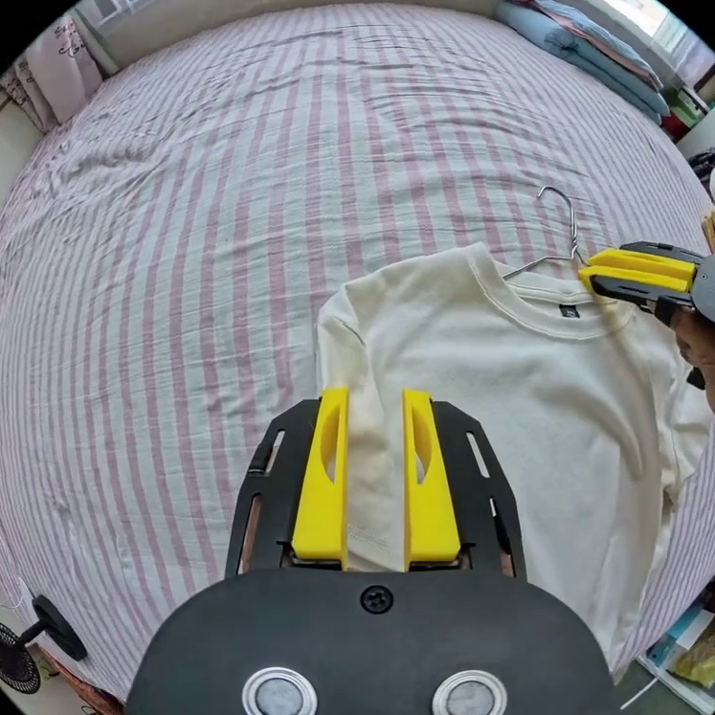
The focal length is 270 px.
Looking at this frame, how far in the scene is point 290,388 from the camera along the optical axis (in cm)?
24.6

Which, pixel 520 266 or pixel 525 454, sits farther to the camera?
pixel 520 266

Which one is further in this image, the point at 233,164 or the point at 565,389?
the point at 233,164

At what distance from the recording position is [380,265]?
270mm

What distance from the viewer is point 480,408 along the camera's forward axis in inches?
9.40

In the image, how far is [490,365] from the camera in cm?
24.5

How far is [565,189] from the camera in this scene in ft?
0.929

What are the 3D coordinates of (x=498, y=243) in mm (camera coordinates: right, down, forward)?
(159, -135, 273)

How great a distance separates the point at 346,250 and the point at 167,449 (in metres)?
0.288

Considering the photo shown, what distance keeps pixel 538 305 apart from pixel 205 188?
43.5 centimetres

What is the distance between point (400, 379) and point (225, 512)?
225mm

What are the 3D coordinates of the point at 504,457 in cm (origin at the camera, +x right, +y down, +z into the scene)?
(14.6, 9.5, 22.8)

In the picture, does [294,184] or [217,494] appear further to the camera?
[294,184]

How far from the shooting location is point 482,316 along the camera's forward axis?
0.253m

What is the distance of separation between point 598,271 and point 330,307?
0.318 meters

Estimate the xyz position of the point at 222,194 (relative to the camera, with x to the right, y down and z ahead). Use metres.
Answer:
(-0.170, -0.209, 0.286)

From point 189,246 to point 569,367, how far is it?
1.495 feet

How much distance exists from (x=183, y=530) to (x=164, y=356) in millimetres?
196

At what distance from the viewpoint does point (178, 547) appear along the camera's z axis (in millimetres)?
218

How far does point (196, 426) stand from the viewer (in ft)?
0.804

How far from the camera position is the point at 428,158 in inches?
11.49
